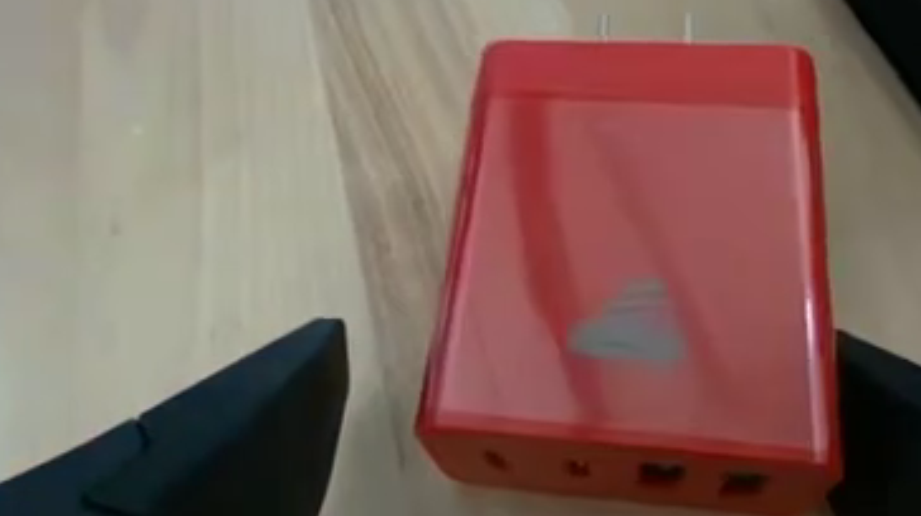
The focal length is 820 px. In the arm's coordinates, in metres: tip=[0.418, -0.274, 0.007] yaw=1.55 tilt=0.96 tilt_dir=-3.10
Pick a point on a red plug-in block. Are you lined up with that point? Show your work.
Red plug-in block: at (633, 269)
Where the gripper would land, going straight down: (569, 358)
Gap right in the picture ≈ 0.008 m
Gap up in the picture ≈ 0.002 m
Picture right, in the arm's axes = (cos(yaw), sin(yaw)) = (cos(1.55), sin(1.55)) = (0.021, 1.000)
Picture up, in the arm's axes = (-sin(yaw), cos(yaw)) = (-1.000, 0.021)
Move = gap right * picture right + gap up * picture up = 0.008 * (0.021, 1.000) + 0.002 * (-1.000, 0.021) = (-0.002, 0.008) m
Target = tip + move = (0.418, -0.274) + (-0.002, 0.008) = (0.416, -0.266) m
Distance to move = sqrt((-0.002)^2 + 0.008^2) = 0.008 m
Lined up (within 0.02 m)? 0.008 < 0.02, so yes
